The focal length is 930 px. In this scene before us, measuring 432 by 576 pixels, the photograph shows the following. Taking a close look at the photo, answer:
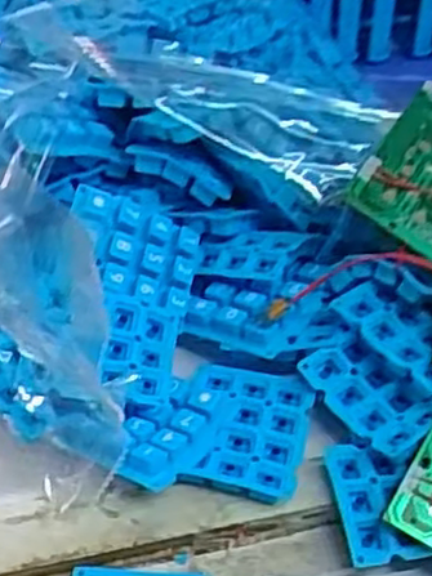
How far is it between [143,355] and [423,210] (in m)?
0.126

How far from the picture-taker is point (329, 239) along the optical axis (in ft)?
1.335

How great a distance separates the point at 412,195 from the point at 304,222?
5.6cm

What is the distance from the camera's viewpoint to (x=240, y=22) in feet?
1.500

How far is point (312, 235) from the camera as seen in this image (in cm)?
41.1

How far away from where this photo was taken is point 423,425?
1.161ft

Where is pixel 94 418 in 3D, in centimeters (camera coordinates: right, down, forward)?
(-4.6, 4.9, 34.8)

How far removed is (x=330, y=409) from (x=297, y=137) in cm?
12.2

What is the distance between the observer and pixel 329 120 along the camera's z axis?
0.414 meters

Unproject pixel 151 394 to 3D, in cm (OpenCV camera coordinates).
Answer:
(-2.5, 4.2, 35.7)

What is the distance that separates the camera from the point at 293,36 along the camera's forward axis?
464 mm

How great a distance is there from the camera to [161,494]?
350 mm

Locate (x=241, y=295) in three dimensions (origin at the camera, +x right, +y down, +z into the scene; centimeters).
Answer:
(1.1, 0.4, 39.8)

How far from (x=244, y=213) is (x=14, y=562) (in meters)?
0.185

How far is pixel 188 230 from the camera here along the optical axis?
410 mm

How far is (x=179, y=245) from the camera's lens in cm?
40.6

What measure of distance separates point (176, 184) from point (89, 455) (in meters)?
0.138

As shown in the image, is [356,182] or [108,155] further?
[108,155]

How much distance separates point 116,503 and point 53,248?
0.107 meters

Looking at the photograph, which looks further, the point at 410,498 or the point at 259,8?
the point at 259,8

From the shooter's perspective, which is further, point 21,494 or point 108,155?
point 108,155

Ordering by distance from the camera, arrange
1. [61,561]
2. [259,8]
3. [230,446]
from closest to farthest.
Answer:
[61,561], [230,446], [259,8]

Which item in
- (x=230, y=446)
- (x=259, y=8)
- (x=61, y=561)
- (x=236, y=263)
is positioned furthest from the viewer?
(x=259, y=8)
